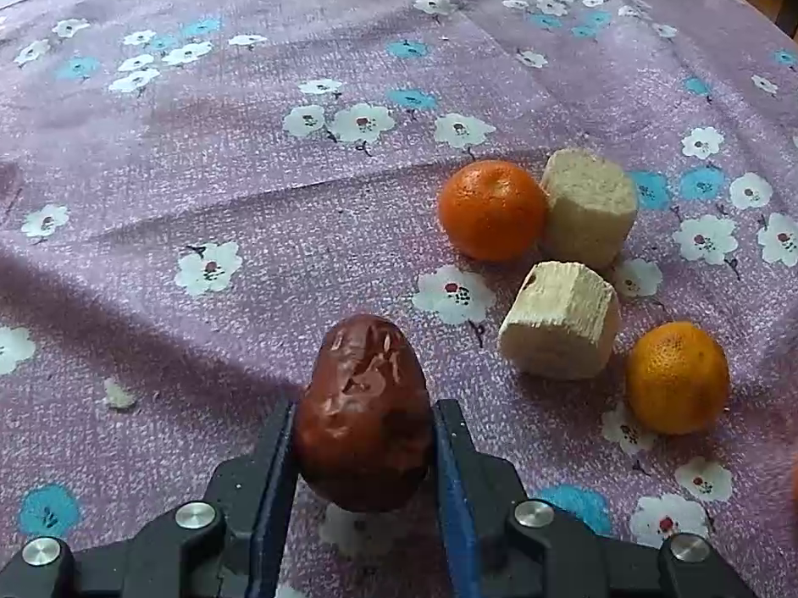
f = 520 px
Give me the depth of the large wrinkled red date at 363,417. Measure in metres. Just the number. 0.101
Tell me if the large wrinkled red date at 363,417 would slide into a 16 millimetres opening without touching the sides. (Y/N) N
